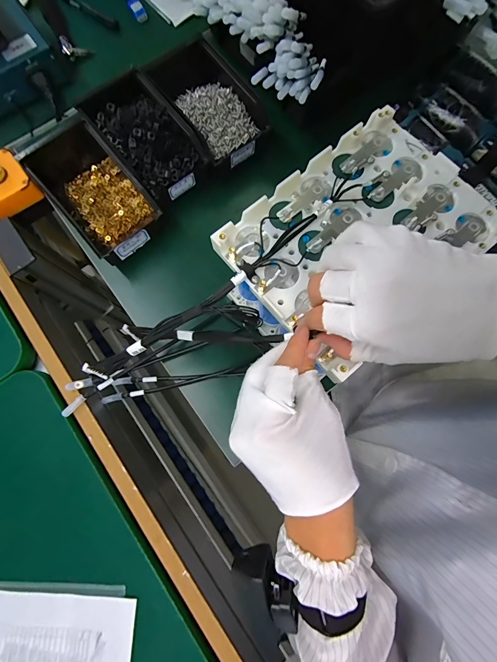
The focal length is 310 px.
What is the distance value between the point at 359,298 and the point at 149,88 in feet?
1.473

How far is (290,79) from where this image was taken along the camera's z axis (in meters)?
0.390

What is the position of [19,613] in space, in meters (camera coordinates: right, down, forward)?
(-0.235, 0.291, 0.318)

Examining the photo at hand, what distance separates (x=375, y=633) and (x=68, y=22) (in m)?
0.929

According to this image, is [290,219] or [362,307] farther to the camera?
[290,219]

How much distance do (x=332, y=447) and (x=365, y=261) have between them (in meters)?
0.127

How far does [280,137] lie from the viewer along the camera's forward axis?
0.493 metres

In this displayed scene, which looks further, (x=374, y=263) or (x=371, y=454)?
(x=371, y=454)

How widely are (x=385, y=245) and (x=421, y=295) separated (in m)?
0.042

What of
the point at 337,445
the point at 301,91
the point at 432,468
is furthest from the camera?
the point at 301,91

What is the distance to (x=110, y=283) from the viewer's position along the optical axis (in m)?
0.447

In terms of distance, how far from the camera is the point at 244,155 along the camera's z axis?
45.3 cm

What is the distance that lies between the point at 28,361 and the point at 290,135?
0.513 metres

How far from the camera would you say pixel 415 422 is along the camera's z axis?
34.6 cm

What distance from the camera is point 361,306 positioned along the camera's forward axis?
0.193 m

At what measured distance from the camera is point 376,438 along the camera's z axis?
1.290 ft

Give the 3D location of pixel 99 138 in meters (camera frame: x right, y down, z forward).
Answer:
(-0.203, -0.262, 0.422)

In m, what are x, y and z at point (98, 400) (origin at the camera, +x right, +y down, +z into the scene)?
(-0.200, 0.092, 0.412)

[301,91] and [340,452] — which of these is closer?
[340,452]

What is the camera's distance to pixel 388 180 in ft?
1.011

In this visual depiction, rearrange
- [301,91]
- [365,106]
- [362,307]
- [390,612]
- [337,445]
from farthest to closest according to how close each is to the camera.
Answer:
[365,106] > [301,91] > [390,612] > [337,445] > [362,307]

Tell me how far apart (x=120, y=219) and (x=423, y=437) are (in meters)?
0.474

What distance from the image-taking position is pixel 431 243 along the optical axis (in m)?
0.201
